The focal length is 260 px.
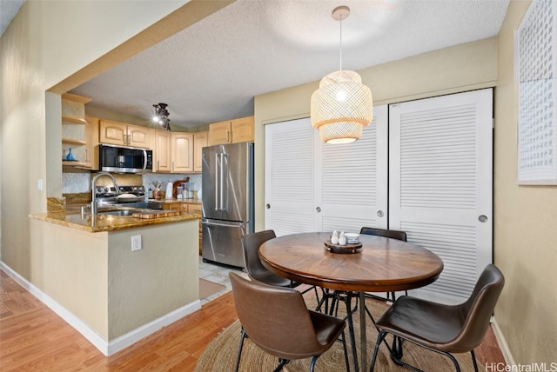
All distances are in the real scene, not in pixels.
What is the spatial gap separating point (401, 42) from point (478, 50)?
656mm

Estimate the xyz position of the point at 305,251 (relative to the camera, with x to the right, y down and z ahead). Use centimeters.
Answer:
(18, 43, 167)

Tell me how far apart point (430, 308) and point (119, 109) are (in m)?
4.86

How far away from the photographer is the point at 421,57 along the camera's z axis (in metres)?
2.42

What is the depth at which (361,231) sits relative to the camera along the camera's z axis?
2.47 meters

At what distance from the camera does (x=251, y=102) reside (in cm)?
376

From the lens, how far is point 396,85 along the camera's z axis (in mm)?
2539

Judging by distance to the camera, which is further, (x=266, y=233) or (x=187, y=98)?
(x=187, y=98)

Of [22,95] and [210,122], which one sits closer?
[22,95]

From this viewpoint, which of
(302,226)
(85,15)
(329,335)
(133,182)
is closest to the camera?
(329,335)

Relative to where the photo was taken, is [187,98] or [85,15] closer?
[85,15]

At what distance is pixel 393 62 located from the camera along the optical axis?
2551 mm

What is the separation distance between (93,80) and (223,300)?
297 centimetres

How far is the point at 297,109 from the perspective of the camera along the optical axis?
313cm

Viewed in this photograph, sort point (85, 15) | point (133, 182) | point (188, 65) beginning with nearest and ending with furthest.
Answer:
point (85, 15)
point (188, 65)
point (133, 182)

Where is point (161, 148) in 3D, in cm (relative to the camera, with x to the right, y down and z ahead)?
(-215, -69, 468)

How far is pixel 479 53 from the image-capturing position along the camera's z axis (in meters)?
2.18

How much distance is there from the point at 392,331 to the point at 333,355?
0.70 meters

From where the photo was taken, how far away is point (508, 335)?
1709mm

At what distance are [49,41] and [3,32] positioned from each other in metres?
1.70

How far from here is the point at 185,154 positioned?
488 centimetres

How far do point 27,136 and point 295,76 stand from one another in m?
2.97

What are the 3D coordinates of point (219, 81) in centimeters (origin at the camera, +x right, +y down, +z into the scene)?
(-69, -124, 302)
